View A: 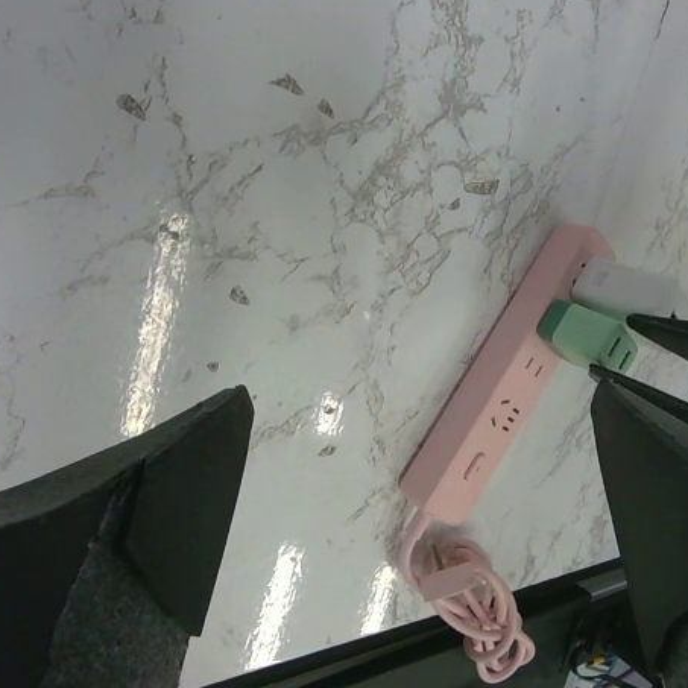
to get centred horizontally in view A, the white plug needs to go left.
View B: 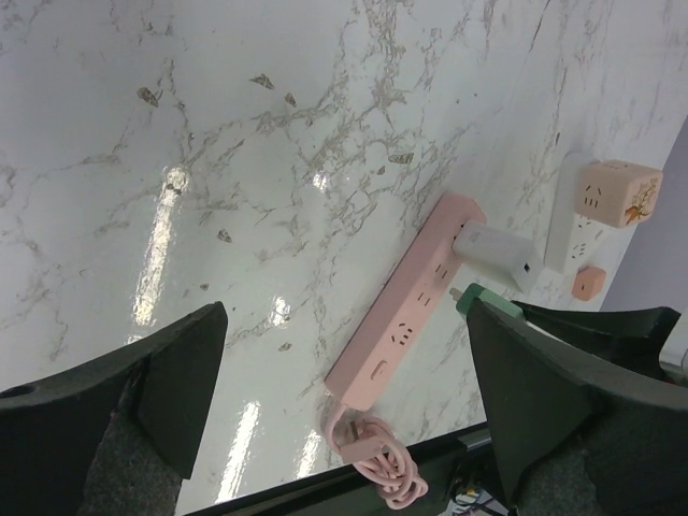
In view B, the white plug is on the right.
